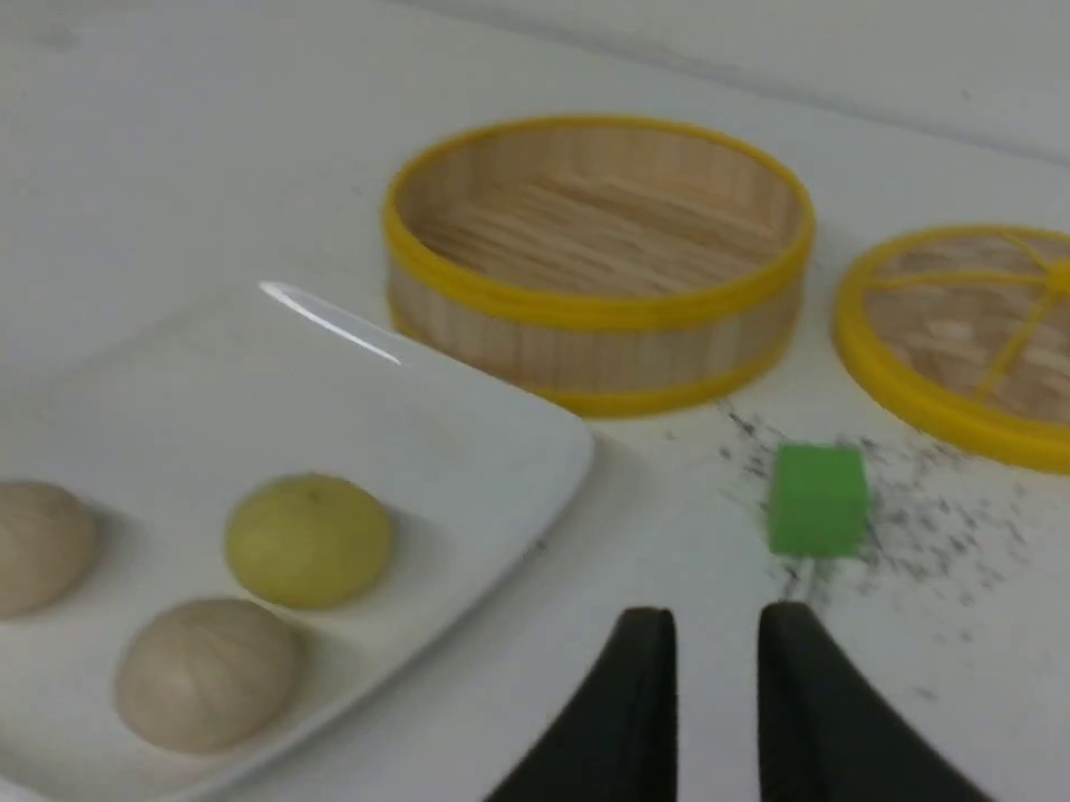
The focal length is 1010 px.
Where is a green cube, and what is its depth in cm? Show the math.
Pixel: (816, 500)
Opposite edges: (816, 558), (821, 445)
Size in the image = √((821 - 816)² + (558 - 445)²) = 113 px
Actual size ≈ 4.6 cm
Distance = focal length × actual size / size in the image = 1010 × 4.6 / 113 = 41.1 cm
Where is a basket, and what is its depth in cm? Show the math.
Pixel: (599, 333)
Opposite edges: (388, 251), (804, 279)
Size in the image = √((804 - 388)² + (279 - 251)²) = 417 px
Actual size ≈ 20.2 cm
Distance = focal length × actual size / size in the image = 1010 × 20.2 / 417 = 48.9 cm
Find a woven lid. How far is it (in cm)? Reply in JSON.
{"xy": [1048, 344], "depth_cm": 49.6}
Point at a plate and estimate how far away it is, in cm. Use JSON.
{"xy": [386, 391], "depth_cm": 47.2}
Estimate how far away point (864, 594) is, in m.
0.400
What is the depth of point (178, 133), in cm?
70.5
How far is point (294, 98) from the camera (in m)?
0.770
